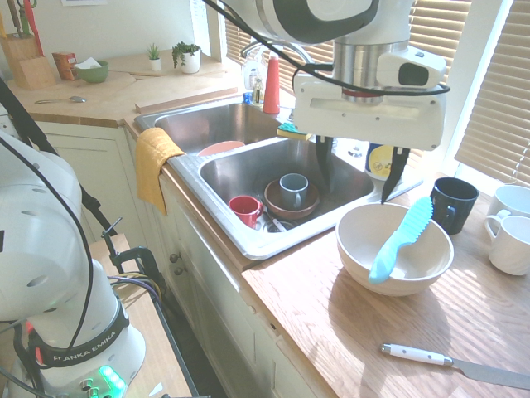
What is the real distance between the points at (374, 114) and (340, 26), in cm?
13.6
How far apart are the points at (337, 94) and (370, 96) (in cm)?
4.7
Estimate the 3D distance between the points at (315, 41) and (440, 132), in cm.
18.5
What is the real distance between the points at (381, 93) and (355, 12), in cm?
11.4
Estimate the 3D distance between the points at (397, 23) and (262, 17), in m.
0.146
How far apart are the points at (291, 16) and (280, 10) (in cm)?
1.2
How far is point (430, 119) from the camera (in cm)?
38.4
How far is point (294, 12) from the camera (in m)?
0.300
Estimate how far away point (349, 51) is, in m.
0.368
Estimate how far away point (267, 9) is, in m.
0.318
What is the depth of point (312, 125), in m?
0.468
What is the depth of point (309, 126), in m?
0.471
